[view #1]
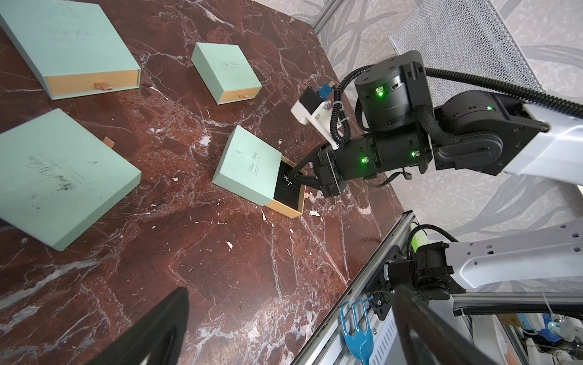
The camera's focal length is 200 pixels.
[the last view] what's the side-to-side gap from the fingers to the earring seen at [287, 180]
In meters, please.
0.004 m left.
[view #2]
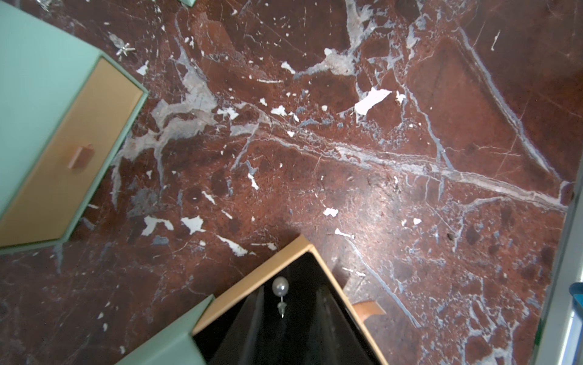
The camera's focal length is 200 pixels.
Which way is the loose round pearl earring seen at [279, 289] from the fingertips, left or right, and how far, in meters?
0.005 m left.
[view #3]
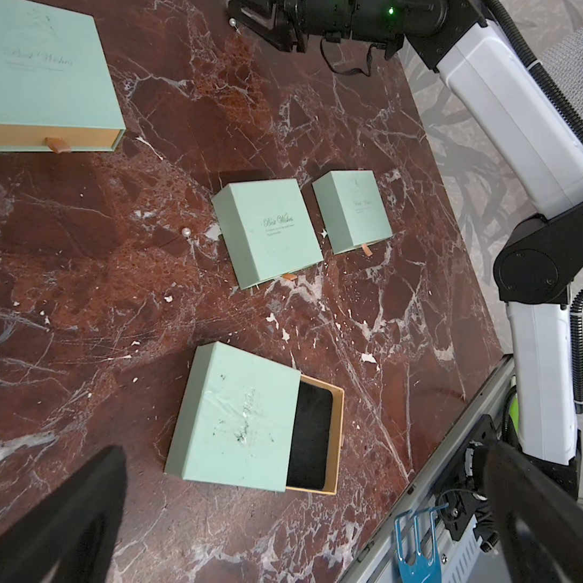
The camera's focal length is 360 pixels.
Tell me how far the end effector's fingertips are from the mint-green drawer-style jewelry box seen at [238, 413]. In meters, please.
0.205 m.
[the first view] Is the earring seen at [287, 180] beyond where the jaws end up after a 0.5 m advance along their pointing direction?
No.
